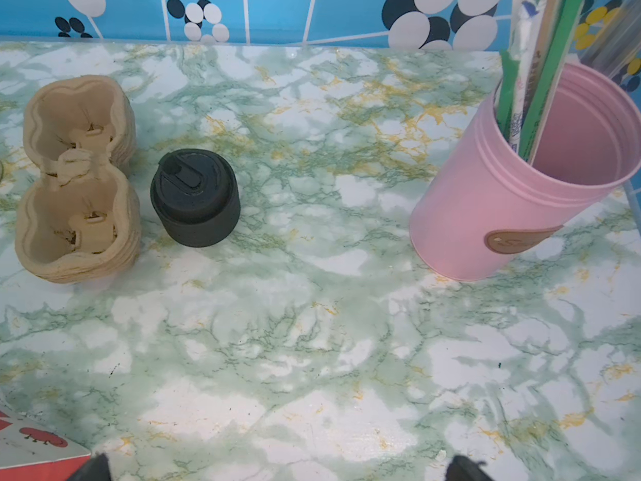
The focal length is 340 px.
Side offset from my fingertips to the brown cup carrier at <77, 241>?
199 millimetres left.
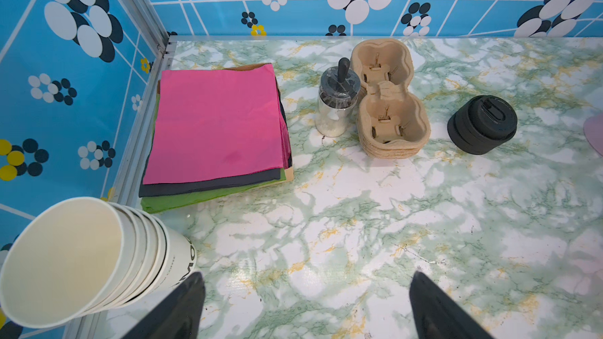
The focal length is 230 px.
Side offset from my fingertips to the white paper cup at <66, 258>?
222 millimetres left.
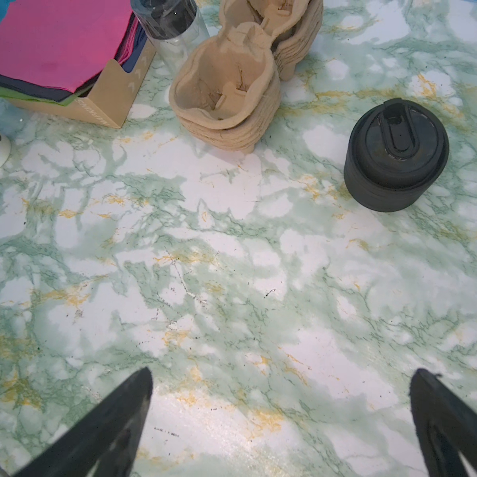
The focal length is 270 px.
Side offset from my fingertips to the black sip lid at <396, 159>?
107 millimetres right.
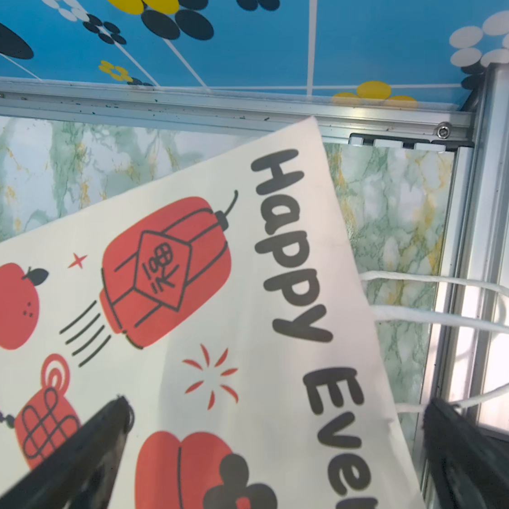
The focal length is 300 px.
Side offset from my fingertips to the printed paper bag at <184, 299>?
33 millimetres left.
